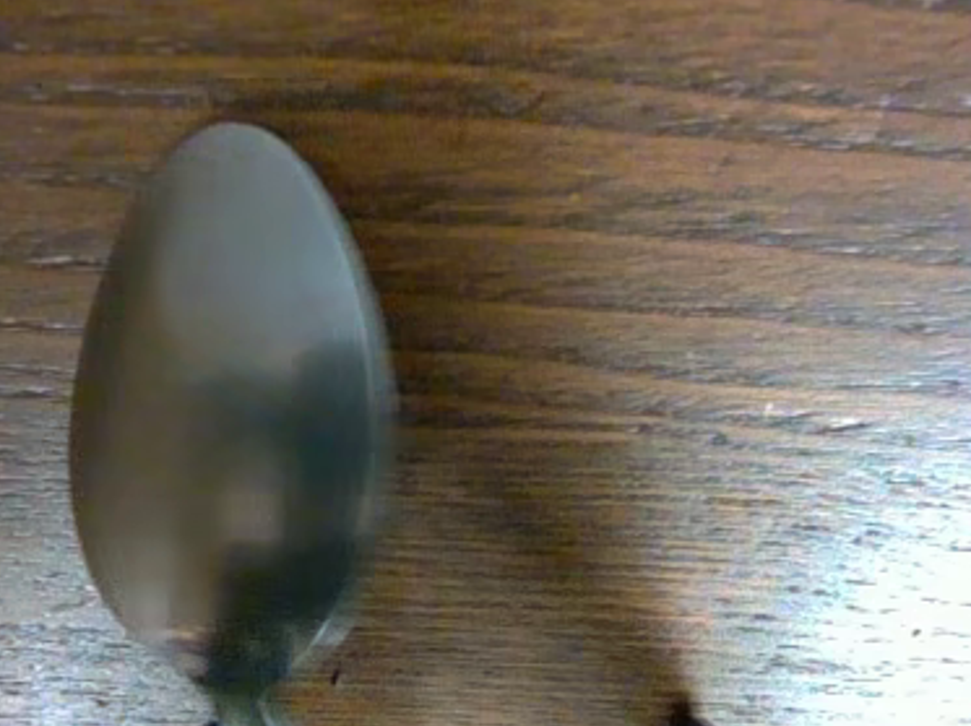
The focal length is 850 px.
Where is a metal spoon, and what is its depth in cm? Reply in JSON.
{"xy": [230, 409], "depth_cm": 7.0}
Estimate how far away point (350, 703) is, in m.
0.095
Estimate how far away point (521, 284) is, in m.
0.072
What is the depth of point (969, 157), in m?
0.066
